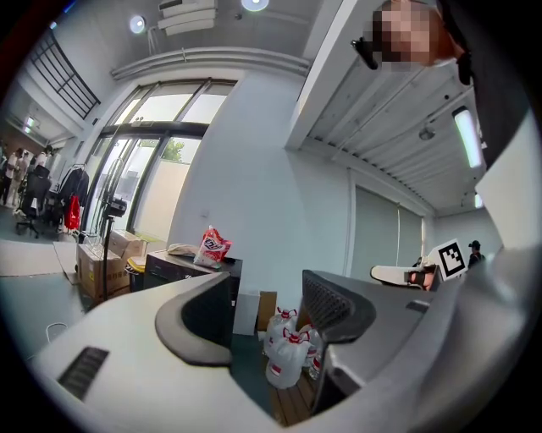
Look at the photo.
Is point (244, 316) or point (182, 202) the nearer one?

Point (244, 316).

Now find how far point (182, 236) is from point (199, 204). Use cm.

43 cm.

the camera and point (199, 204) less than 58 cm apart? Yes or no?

No.

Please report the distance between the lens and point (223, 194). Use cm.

148 cm.

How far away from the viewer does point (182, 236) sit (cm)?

132 cm.

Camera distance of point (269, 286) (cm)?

139 cm.

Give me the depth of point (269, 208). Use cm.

154 cm.

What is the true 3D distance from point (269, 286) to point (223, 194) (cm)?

123 cm.

